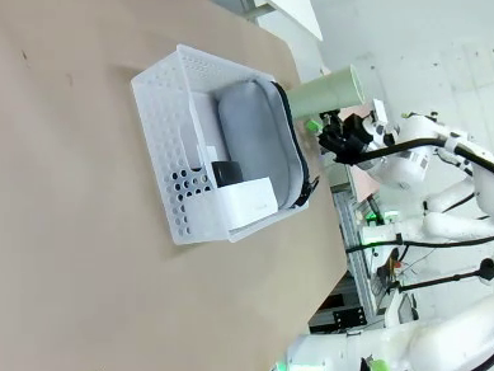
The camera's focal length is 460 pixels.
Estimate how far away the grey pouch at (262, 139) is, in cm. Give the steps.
Actual span ≈ 18.8 cm
Opposite edges: (241, 83), (288, 208)
Span in pixels = √((288 − 241)² + (208 − 83)²) = 134 px
Depth = focal length × actual span / span in pixels = 460 × 18.8 / 134 = 64.5 cm
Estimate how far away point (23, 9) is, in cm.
36.7
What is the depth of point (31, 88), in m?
0.37
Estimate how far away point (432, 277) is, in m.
2.54
